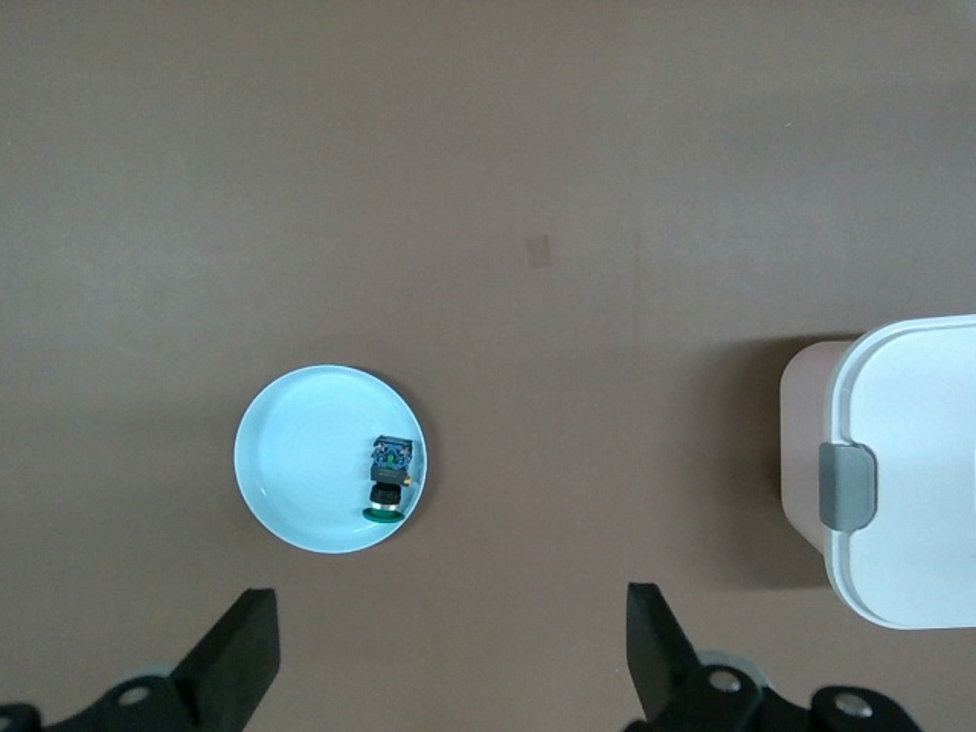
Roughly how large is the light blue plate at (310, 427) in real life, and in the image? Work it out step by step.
Physical span ≈ 18.3 cm
Opposite edges: (235, 459), (426, 459)
Apparent span = 426 − 235 = 191 px
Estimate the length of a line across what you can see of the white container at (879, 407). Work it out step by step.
Physical span ≈ 22.2 cm
Opposite edges: (878, 330), (878, 622)
Apparent span = 622 − 330 = 292 px
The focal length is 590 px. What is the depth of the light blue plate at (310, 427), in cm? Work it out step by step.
Distance from the camera = focal length × physical span ÷ apparent span = 590 × 18.3 ÷ 191 = 56.5 cm
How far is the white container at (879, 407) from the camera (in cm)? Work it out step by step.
Distance from the camera = focal length × physical span ÷ apparent span = 590 × 22.2 ÷ 292 = 44.9 cm
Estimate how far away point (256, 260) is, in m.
0.561
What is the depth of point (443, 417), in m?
0.578
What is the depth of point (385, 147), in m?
0.551
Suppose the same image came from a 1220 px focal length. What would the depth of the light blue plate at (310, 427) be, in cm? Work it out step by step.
Distance from the camera = focal length × physical span ÷ apparent span = 1220 × 18.3 ÷ 191 = 116.9 cm
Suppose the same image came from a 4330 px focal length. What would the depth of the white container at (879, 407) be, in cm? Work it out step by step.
Distance from the camera = focal length × physical span ÷ apparent span = 4330 × 22.2 ÷ 292 = 329.2 cm
